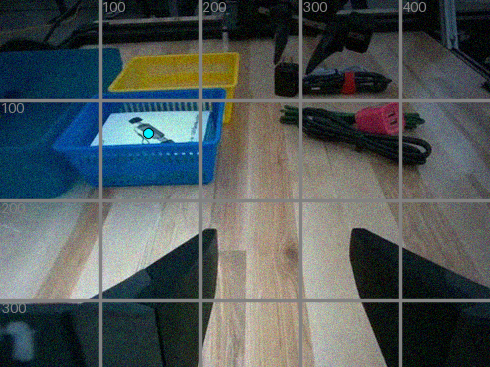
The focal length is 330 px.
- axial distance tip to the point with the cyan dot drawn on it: 251 mm.
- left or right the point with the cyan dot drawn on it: Left.
